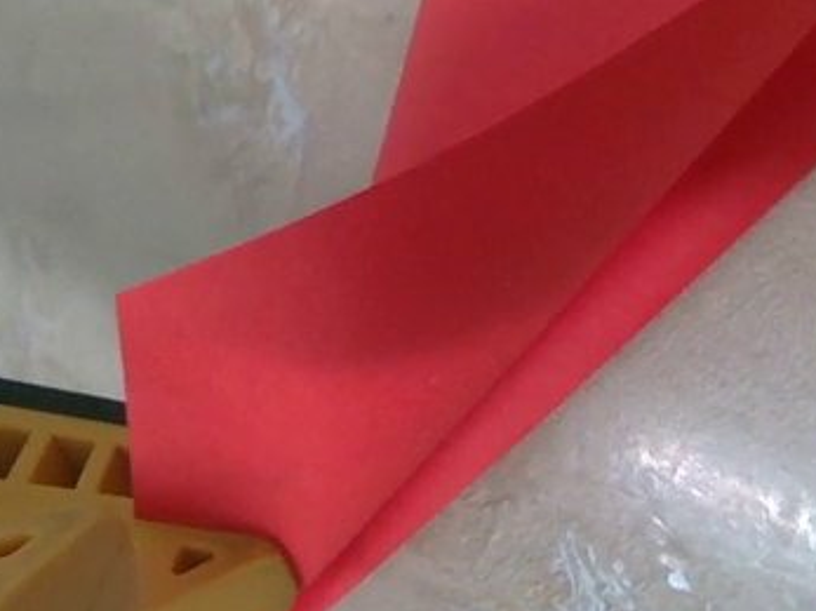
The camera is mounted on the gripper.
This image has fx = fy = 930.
<question>How far to the left or right of where the gripper is pointing is the red paper at 356,334?</question>
<answer>left: 1.9 centimeters</answer>
<question>By how much should the gripper move forward to bring its tips level with the red paper at 356,334?</question>
<answer>2.7 centimeters</answer>
